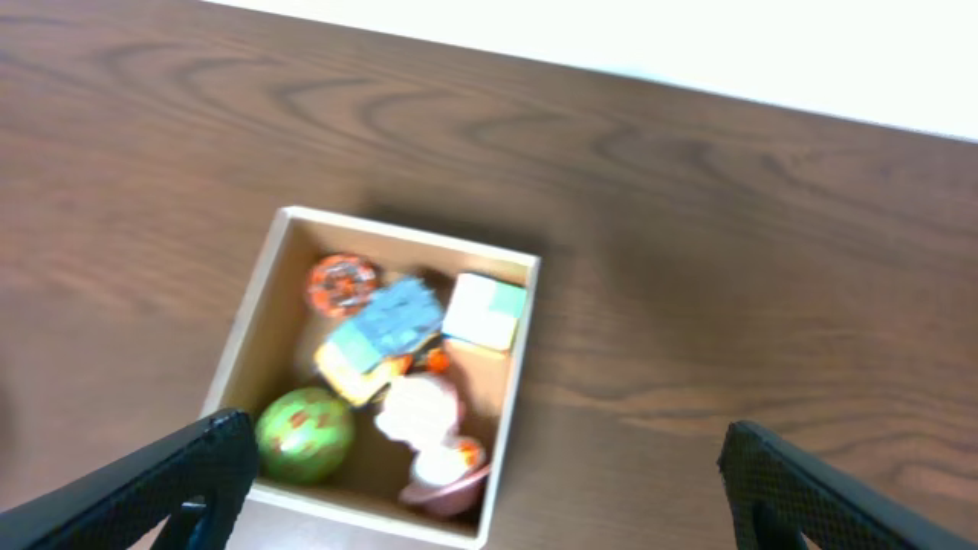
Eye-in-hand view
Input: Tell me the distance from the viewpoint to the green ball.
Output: 34.6 cm
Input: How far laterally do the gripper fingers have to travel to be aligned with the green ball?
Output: Left: 12.8 cm
